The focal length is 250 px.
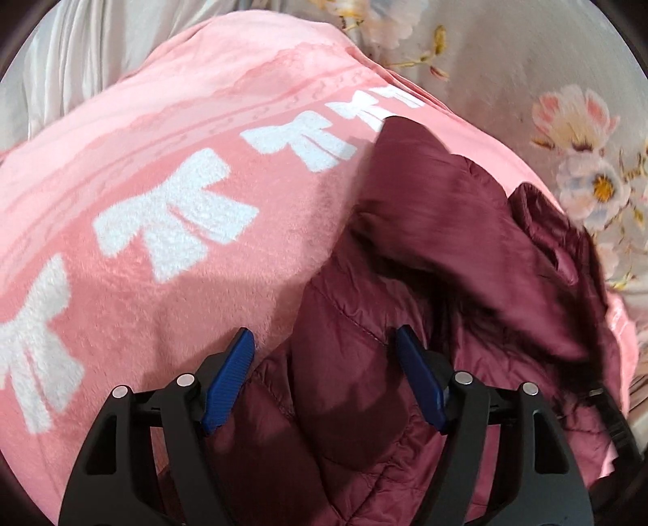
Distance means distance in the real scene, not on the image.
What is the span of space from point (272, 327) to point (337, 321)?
35 millimetres

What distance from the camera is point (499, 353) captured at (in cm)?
12.3

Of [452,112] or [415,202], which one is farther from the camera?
[452,112]

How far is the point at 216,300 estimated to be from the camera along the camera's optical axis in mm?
122

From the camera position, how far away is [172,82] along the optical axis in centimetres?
23.6

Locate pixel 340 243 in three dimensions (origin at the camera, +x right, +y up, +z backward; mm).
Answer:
(10, 11, -145)

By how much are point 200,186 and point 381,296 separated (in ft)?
0.471

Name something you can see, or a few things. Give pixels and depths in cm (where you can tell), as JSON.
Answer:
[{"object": "grey floral sheet", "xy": [546, 60]}, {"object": "pink blanket", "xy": [182, 170], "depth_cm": 16.3}, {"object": "dark red quilted jacket", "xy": [465, 251]}]

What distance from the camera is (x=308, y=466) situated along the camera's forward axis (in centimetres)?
7.9

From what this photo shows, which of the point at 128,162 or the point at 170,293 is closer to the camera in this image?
the point at 170,293

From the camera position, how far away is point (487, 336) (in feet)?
0.410

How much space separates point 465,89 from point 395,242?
0.467 metres

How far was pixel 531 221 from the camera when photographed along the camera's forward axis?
21.9cm

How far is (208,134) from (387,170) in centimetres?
16.9

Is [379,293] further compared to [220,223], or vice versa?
[220,223]

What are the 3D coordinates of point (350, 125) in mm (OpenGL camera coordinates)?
(34, 171, -278)

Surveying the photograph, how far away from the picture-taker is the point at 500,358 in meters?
0.122

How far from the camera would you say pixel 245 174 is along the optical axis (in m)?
0.179
